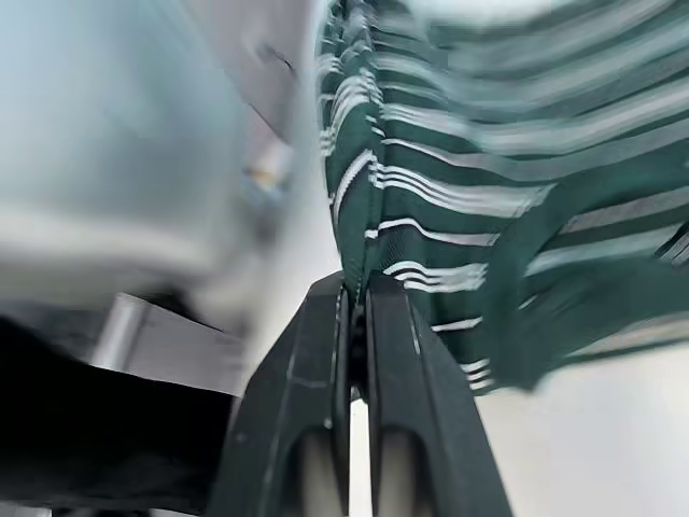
> How far is the spot at pixel (579,325) from me, looking through this camera? Answer in cm. Round it.
roughly 17 centimeters
> how far is the spot at pixel (318,334) from the spot at pixel (664,163) in real life
Answer in cm. Round it.
roughly 22 centimeters
> What depth does the camera see the spot at pixel (157,39) at? Answer in cm. Round it.
roughly 20 centimeters
> Along the viewing direction, how far away is the spot at pixel (318,334)? Answer in cm. Round it.
roughly 7 centimeters
> I'd like the distance from the camera to the spot at pixel (343,331). Answer in cm. Round it.
roughly 7 centimeters
